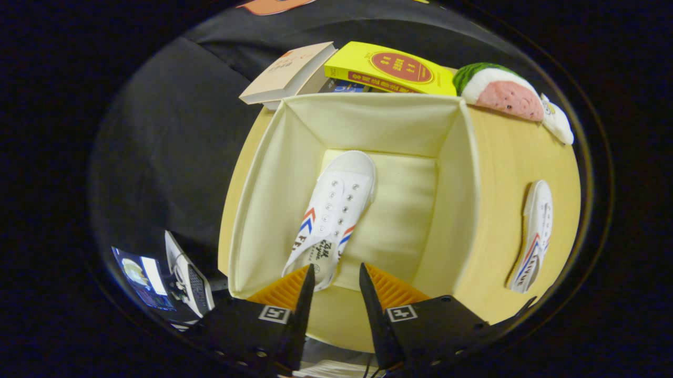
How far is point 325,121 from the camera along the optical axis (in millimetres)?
194

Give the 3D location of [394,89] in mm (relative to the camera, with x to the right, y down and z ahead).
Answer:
(102, -230, 255)

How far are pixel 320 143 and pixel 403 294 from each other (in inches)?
10.23

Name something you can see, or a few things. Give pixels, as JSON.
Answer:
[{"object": "table", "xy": [505, 210]}]

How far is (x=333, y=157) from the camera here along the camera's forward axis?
0.291 meters

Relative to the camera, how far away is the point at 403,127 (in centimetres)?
17.8

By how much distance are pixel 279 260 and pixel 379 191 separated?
0.637ft

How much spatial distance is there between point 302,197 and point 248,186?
109 mm

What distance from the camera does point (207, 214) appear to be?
2.027ft

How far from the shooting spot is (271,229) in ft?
0.615

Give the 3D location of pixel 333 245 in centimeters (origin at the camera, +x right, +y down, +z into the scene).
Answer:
(-1.0, 7.9, 21.3)

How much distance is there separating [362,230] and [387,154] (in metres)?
0.154

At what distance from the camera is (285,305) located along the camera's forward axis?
0.070 metres

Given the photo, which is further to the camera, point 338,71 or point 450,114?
point 338,71

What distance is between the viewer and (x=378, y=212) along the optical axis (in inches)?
10.36

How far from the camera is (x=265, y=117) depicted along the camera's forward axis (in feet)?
1.348

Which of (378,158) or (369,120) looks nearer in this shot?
(369,120)

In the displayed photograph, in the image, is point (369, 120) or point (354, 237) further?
point (354, 237)
